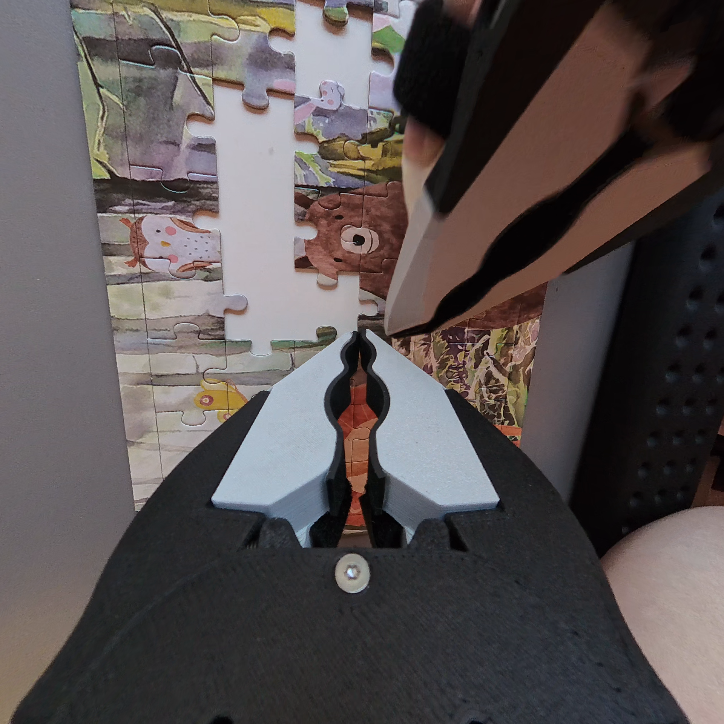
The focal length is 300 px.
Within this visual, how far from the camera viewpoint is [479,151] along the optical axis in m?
0.07

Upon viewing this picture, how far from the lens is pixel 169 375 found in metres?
0.14

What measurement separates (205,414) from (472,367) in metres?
0.14

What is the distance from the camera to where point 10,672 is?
152mm

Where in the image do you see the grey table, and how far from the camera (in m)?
(39, 274), 0.119 m

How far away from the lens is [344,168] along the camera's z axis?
0.14 metres

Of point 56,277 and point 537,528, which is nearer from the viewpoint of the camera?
point 537,528

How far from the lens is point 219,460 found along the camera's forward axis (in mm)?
75

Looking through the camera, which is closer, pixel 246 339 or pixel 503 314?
pixel 246 339

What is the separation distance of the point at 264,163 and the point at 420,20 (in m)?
0.08

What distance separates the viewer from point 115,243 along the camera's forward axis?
0.12 metres

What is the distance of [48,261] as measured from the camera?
11.9 centimetres

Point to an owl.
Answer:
(168, 243)

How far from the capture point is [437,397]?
9.3 centimetres

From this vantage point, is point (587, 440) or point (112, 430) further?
point (587, 440)

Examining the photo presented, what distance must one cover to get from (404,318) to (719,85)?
0.09 meters

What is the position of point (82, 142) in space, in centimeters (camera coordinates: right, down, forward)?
(-10.4, -8.2, 11.4)

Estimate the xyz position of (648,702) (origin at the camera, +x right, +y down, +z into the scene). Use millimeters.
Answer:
(38, 46, 41)

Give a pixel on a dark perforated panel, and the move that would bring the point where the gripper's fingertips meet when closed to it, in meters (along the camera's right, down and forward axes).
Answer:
[666,352], offset (0.180, 0.009, 0.026)

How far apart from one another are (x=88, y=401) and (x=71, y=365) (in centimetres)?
1.7

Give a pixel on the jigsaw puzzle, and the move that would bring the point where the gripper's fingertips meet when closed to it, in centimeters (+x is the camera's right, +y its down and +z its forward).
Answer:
[164, 352], offset (-8.7, 1.0, -1.8)
